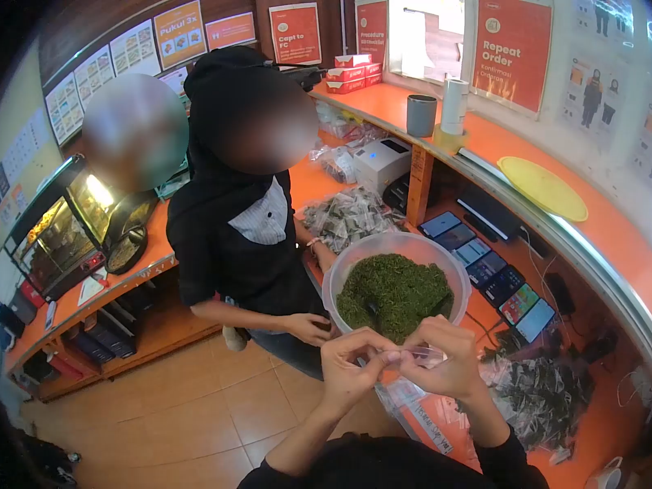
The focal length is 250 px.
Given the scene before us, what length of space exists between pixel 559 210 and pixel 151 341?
2284 millimetres

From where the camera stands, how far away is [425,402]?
0.451 meters

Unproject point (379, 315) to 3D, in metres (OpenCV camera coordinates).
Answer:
(0.101, 0.138, 0.464)

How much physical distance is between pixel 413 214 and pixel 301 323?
0.499 metres

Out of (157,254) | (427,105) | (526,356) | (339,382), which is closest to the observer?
(339,382)

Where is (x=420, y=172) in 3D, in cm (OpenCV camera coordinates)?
(26.9, -21.2, 67.3)

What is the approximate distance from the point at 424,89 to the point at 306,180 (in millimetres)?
869

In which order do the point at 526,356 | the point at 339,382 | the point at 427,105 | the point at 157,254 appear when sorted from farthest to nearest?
the point at 157,254 > the point at 427,105 > the point at 526,356 > the point at 339,382

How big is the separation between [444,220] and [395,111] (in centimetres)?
74.5

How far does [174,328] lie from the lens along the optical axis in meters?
1.470

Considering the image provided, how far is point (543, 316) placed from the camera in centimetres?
49.4

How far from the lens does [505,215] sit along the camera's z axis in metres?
0.738

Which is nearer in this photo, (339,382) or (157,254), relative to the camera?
(339,382)

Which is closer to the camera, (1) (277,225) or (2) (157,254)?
(1) (277,225)

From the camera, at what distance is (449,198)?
33.17 inches

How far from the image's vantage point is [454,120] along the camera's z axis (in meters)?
0.507

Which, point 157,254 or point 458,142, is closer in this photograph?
point 458,142

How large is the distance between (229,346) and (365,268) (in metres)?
0.582

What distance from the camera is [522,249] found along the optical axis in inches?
26.44

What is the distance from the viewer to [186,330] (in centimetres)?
148.8

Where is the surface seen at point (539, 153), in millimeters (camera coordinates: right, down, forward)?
(1370, -628, 1112)

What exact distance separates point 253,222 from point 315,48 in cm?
146.3

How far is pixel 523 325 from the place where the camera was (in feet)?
1.629
